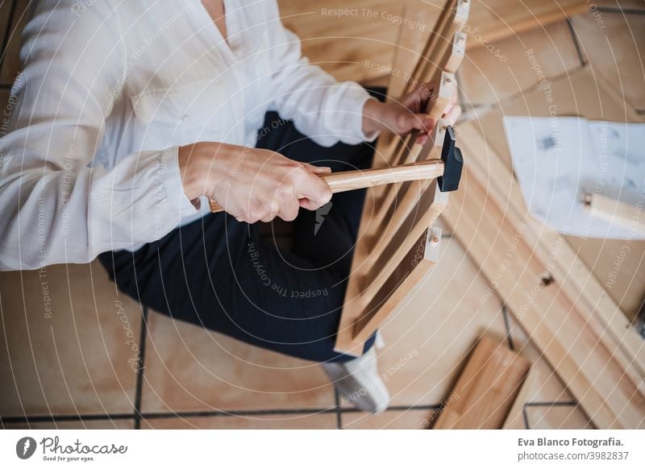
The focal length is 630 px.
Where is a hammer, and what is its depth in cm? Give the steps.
Position in the image: (397, 172)
Opposite edges: (210, 206), (462, 160)
Apparent span = √((462 − 210)² + (206 − 160)²) = 256 px
Real span ≈ 30.0 cm
Depth = focal length × real span / apparent span = 630 × 30.0 / 256 = 73.8 cm
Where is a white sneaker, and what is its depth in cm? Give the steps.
Position in the image: (359, 382)
Opposite edges: (330, 362), (386, 408)
Apparent span = √((386 − 330)² + (408 − 362)²) = 72 px
Real span ≈ 12.1 cm
Depth = focal length × real span / apparent span = 630 × 12.1 / 72 = 105.9 cm
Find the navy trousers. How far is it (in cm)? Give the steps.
Position in the image: (256, 267)
Opposite edges: (143, 304), (358, 222)
Apparent span = √((358 − 143)² + (304 − 222)²) = 230 px
Real span ≈ 34.4 cm
Depth = focal length × real span / apparent span = 630 × 34.4 / 230 = 94.2 cm
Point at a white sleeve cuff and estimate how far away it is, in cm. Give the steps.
Position in the image: (176, 184)
Opposite edges: (167, 148), (184, 216)
Apparent span = √((184 − 167)² + (216 − 148)²) = 70 px
Real span ≈ 7.8 cm
Depth = focal length × real span / apparent span = 630 × 7.8 / 70 = 70.2 cm
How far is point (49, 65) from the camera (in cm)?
71.8
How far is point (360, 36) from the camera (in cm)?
118.0
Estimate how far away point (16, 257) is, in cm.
74.2
